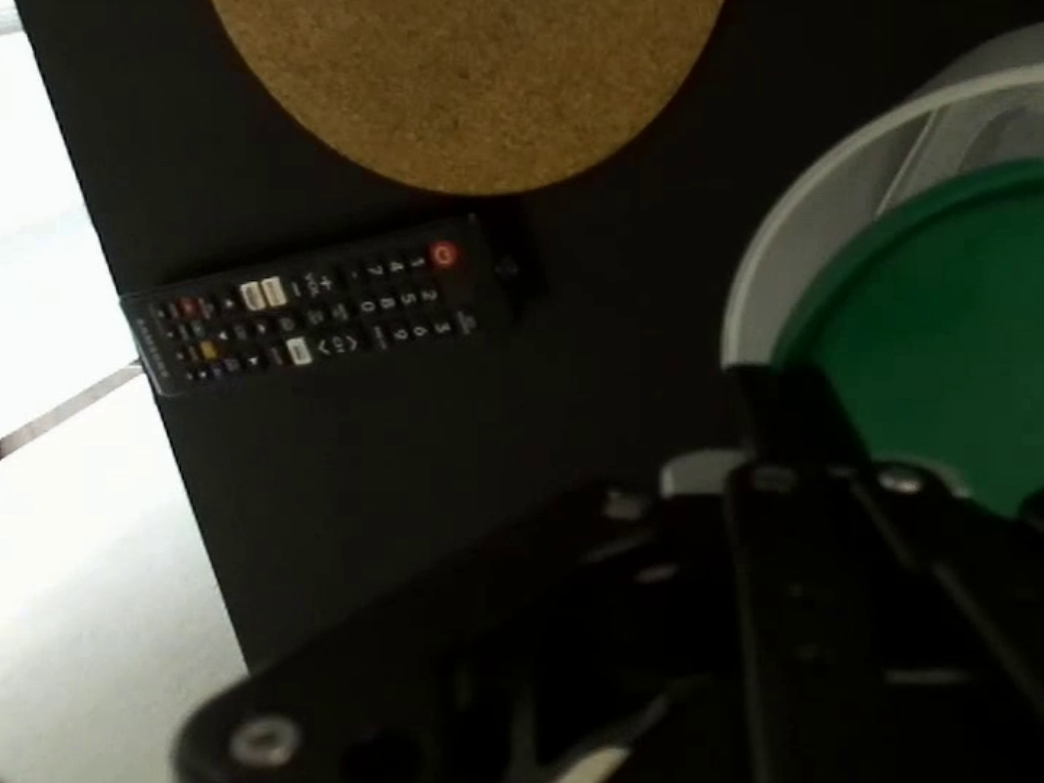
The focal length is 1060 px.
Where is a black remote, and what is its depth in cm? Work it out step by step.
Location: (386, 293)
Opposite edges: (304, 254), (329, 363)
Apparent size = √((329 − 304)² + (363 − 254)²) = 112 px
True size ≈ 4.1 cm
Depth = focal length × true size ÷ apparent size = 1060 × 4.1 ÷ 112 = 38.8 cm
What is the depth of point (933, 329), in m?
0.187
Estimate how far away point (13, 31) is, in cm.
99.0
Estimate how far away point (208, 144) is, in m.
0.388
